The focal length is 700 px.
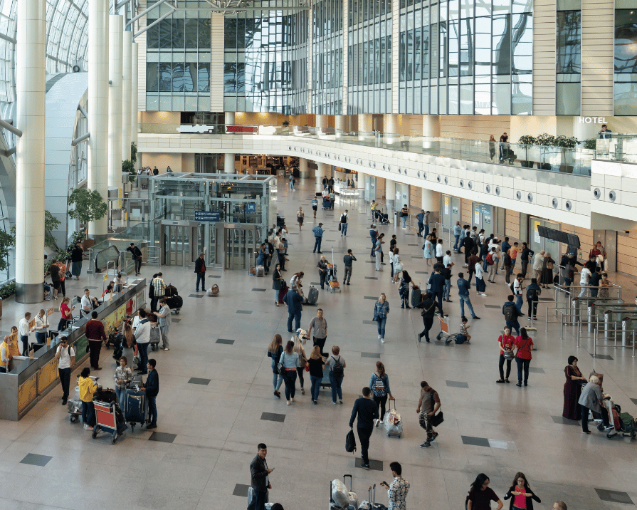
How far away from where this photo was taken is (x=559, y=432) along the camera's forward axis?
12.0 meters

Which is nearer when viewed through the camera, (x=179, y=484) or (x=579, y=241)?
(x=179, y=484)

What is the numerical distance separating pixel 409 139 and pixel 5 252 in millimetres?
21509

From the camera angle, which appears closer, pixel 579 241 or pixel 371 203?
pixel 579 241

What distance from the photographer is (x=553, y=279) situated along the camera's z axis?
964 inches

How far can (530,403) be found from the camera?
43.4ft

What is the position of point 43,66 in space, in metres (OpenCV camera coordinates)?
(-8.38, -5.75, 21.40)

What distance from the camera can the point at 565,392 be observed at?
41.3 ft

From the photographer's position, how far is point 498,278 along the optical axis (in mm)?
25739

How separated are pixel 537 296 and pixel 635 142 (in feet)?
16.6

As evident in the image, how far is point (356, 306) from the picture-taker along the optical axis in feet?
68.3

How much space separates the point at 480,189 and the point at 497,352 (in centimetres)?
1189

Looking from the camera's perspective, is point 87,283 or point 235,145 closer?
point 87,283

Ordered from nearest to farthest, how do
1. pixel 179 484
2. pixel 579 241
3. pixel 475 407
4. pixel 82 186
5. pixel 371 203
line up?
pixel 179 484, pixel 475 407, pixel 579 241, pixel 82 186, pixel 371 203

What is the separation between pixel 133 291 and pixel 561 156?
43.7ft

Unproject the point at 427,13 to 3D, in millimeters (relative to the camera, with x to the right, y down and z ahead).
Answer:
(5814, -12855, 37062)

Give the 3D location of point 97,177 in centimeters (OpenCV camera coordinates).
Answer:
(-1063, -371, 3362)

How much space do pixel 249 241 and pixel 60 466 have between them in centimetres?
1685

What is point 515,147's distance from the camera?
24399 mm

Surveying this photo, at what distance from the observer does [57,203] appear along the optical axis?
2822 centimetres

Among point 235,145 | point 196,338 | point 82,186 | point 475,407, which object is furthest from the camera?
point 235,145

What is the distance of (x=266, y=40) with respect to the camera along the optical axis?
2794 inches

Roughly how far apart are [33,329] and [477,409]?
9.58m
